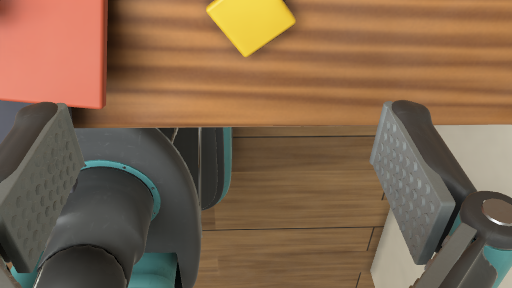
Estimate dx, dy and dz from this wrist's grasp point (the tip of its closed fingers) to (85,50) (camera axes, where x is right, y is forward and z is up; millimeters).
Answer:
(-75, 70, 42)

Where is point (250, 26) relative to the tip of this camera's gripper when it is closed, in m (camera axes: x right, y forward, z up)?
(0.006, 0.086, 0.058)

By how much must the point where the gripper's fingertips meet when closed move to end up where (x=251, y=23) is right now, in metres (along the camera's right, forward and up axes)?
(0.007, 0.085, 0.060)

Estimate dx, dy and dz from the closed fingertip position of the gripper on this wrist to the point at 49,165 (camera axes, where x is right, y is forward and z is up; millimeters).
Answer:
(-48, -21, -10)

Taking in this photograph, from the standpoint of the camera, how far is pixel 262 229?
1403mm

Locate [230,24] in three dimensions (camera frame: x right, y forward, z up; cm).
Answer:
(-1.3, 22.1, 6.3)

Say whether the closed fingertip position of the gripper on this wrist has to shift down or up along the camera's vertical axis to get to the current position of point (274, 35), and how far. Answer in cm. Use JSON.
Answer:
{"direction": "up", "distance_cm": 5.4}

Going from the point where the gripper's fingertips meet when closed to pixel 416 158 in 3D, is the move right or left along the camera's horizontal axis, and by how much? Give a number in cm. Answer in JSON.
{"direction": "right", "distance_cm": 5.1}

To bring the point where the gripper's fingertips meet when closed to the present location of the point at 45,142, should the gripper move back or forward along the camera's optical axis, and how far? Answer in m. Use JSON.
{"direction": "back", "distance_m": 0.023}

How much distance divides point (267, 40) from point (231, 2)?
2.8 cm

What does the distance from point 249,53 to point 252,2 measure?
0.093 ft

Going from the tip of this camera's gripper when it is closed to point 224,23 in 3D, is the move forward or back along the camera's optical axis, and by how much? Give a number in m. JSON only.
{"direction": "forward", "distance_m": 0.084}

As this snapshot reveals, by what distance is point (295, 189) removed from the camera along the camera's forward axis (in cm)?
129.2

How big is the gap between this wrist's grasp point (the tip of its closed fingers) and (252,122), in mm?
133

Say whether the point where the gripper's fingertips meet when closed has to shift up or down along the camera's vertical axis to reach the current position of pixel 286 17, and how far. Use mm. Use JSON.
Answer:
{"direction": "up", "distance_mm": 62}

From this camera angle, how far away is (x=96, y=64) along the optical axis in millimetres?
209

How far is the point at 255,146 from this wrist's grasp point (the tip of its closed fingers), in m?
1.043

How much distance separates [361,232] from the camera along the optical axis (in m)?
1.435

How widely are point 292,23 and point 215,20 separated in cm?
4.1

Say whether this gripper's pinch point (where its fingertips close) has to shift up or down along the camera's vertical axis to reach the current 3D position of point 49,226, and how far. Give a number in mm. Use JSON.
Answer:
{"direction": "down", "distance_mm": 27}
